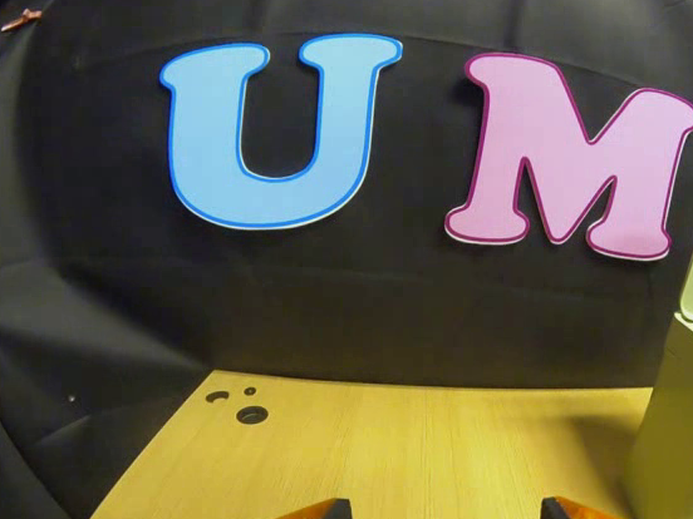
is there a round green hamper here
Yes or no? no
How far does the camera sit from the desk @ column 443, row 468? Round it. About 46 cm.
